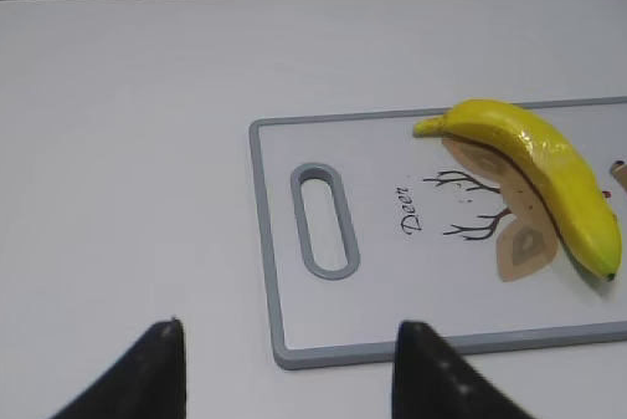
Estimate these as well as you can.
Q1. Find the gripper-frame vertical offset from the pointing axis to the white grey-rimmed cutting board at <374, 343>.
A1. The TCP, moving up or down in the gripper's own frame to center on the white grey-rimmed cutting board at <374, 343>, needs to go 14.2 centimeters down.

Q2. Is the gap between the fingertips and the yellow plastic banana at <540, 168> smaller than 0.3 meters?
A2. no

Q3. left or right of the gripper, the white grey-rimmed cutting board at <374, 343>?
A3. The white grey-rimmed cutting board at <374, 343> lies to the gripper's right.

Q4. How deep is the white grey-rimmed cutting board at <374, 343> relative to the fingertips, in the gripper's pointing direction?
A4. The forward distance from the fingertips along the gripper's pointing direction to the white grey-rimmed cutting board at <374, 343> is 22.6 centimeters.

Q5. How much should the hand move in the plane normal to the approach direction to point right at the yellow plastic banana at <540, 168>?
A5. To center the yellow plastic banana at <540, 168> on the tool axis, the gripper moves 18.9 centimeters right and 5.9 centimeters down.

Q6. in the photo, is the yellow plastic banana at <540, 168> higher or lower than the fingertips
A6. In the photo, the yellow plastic banana at <540, 168> appears higher than the fingertips.

